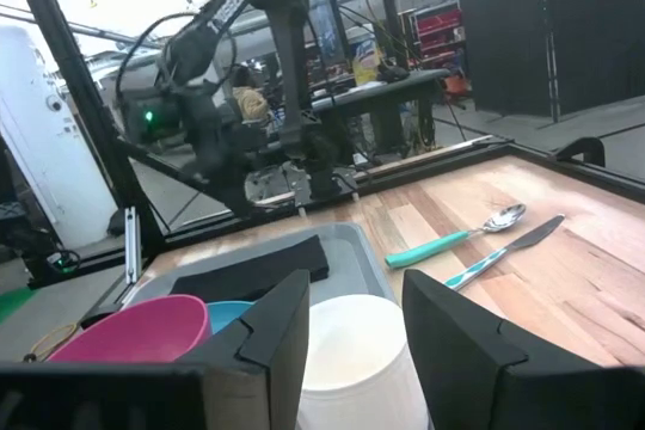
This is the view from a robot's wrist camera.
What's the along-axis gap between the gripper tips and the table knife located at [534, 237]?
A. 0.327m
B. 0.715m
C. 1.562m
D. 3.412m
A.
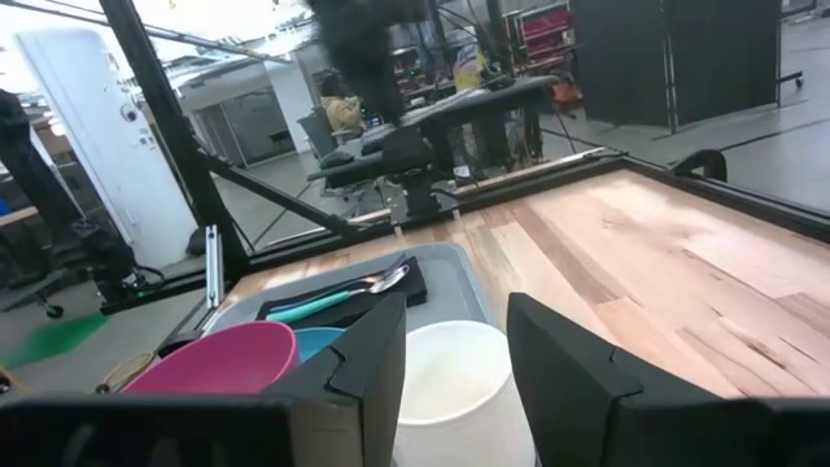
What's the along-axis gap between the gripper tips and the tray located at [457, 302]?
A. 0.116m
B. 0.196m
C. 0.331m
C.
